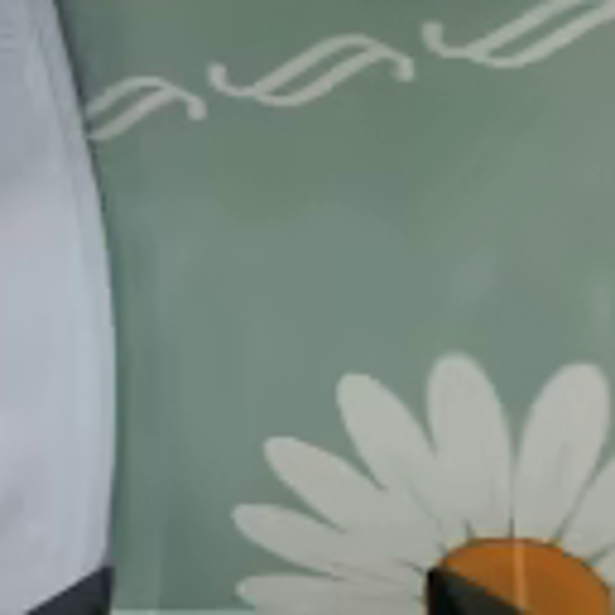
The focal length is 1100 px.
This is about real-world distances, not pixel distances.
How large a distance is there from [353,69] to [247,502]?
0.098 meters

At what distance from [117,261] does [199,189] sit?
0.079ft

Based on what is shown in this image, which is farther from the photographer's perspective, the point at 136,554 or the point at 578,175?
the point at 136,554

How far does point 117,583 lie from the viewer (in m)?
0.257

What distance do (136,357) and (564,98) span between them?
0.097m

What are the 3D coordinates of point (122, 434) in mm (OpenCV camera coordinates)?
(-40, 27, 233)

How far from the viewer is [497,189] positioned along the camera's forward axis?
187 millimetres

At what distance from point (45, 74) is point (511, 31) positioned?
0.080 metres

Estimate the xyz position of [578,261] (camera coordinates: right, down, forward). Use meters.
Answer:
(0.046, -0.008, 0.190)

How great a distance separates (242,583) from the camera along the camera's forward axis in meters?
0.247

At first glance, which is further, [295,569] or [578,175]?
[295,569]

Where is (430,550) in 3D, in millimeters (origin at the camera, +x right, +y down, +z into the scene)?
(26, 51, 229)

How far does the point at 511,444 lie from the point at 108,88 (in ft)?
0.326

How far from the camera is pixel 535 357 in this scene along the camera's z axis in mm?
201

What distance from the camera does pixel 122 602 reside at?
260 mm

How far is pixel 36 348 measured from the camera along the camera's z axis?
0.226m

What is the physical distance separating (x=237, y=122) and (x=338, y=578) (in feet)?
0.345

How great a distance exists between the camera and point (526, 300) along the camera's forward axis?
0.196m

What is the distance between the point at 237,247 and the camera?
0.204 metres

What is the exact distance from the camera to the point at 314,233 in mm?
198
